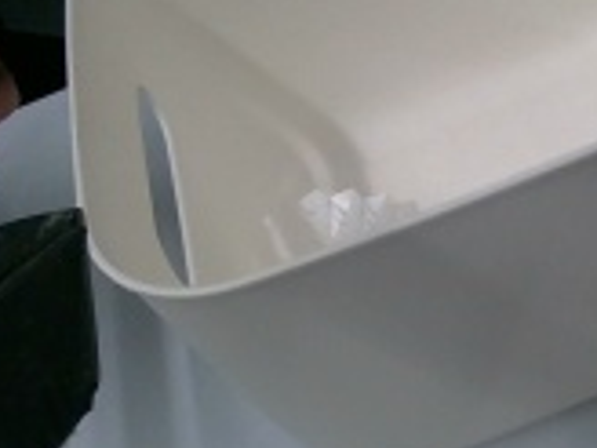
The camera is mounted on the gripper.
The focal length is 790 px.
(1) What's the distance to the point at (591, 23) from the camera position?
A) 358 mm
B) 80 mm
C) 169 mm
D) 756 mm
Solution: A
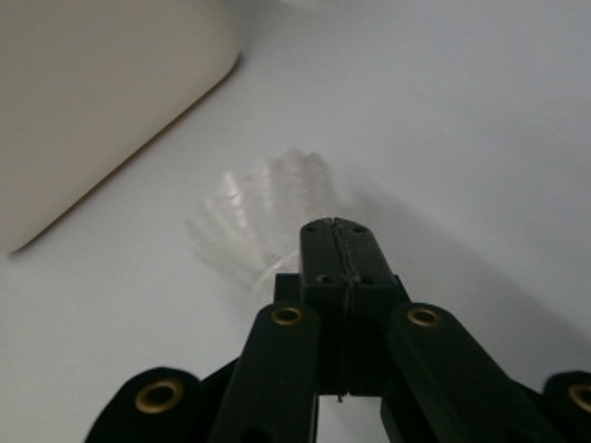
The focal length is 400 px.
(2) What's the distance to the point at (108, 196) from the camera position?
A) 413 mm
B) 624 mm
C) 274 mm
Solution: C
